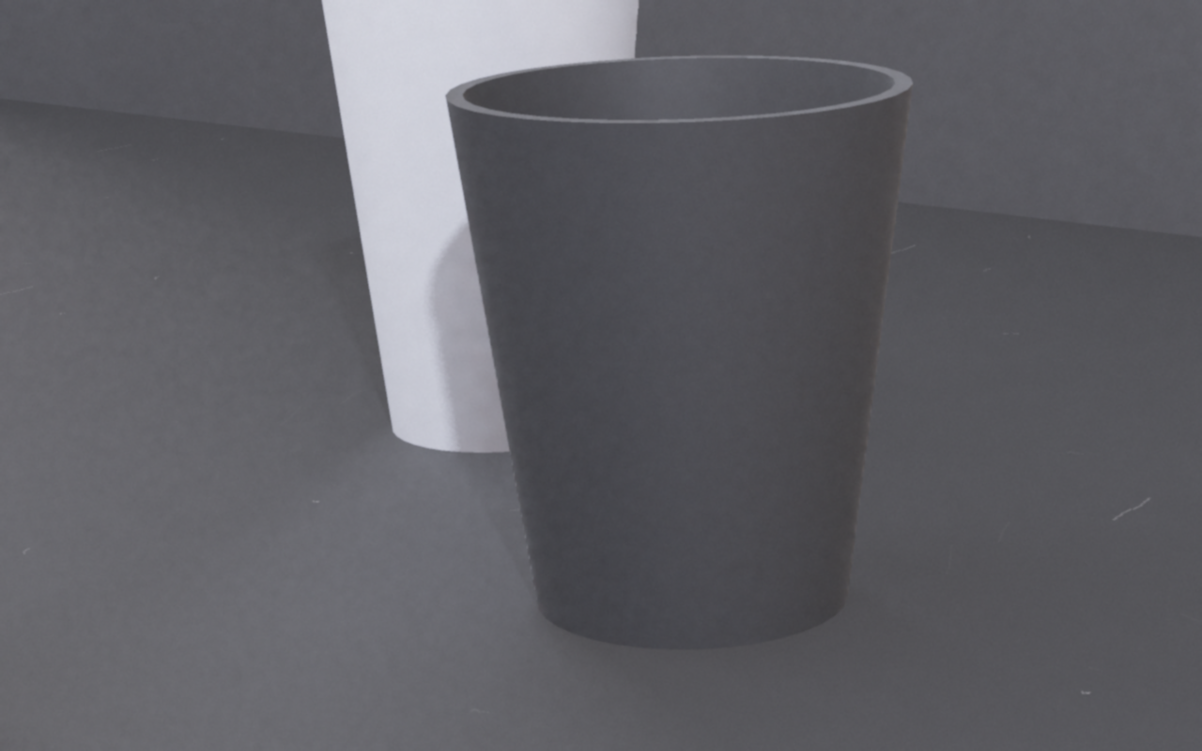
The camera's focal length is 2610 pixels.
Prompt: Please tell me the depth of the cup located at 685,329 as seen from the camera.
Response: 42.9 centimetres

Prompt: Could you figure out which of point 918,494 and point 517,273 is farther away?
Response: point 918,494

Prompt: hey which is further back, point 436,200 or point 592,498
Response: point 436,200

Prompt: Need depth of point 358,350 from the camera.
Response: 67.3 centimetres

